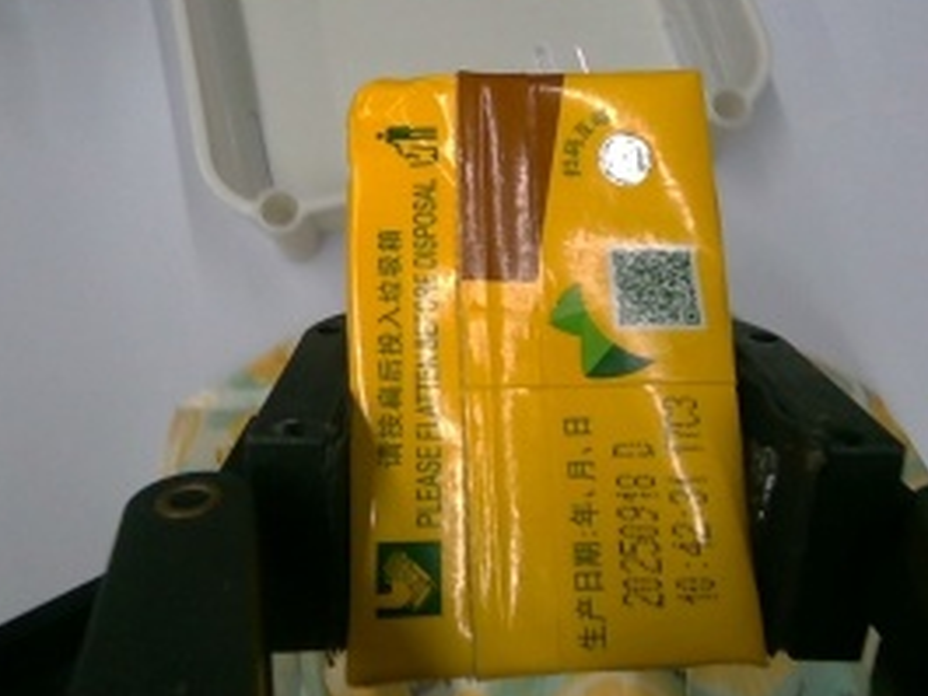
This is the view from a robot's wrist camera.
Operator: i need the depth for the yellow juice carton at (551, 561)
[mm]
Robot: 75 mm.
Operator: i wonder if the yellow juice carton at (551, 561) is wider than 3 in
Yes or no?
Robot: No.
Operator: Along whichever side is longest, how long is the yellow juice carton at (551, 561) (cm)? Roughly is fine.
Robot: 6 cm.
